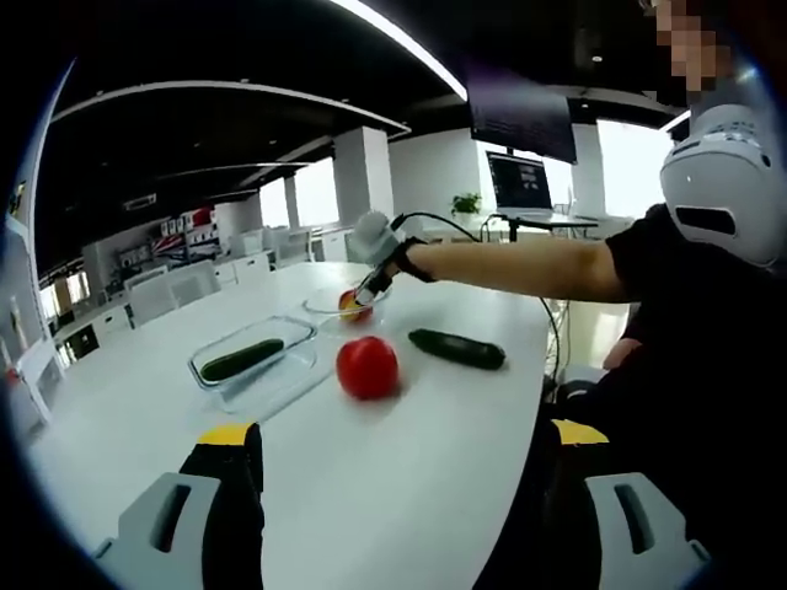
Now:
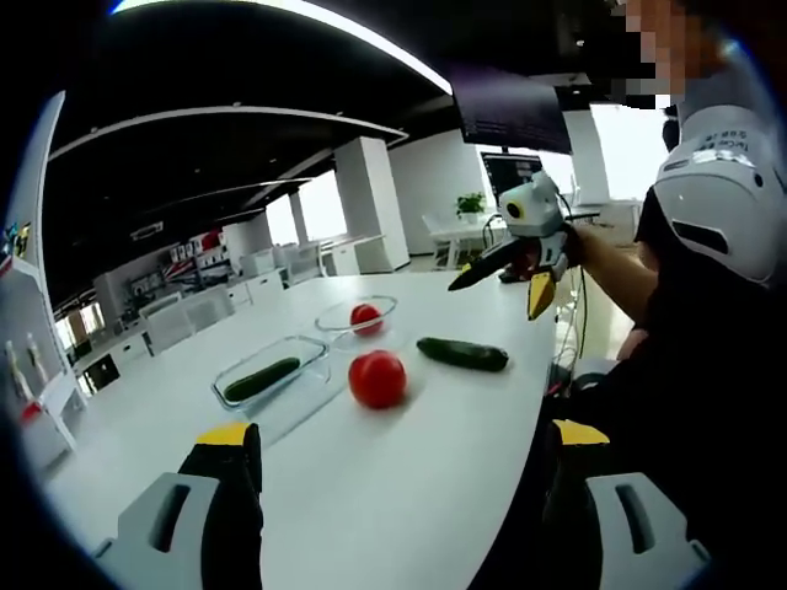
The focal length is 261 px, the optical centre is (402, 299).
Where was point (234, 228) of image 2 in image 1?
[226, 206]
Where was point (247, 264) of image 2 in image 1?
[236, 244]
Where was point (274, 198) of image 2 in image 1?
[269, 180]
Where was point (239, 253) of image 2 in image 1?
[228, 233]
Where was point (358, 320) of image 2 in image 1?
[347, 305]
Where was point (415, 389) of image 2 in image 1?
[406, 380]
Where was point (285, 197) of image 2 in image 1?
[281, 180]
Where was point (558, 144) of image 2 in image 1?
[564, 152]
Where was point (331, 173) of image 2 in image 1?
[329, 161]
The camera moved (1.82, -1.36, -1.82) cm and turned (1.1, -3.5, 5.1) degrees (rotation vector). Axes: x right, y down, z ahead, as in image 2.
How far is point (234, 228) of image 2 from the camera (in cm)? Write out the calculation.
In image 1: (226, 206)
Lens distortion: too large to triangulate
Estimated depth ~ 611.2 cm
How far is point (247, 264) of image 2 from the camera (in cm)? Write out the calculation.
In image 1: (236, 244)
Lens distortion: too large to triangulate
Estimated depth ~ 242.3 cm
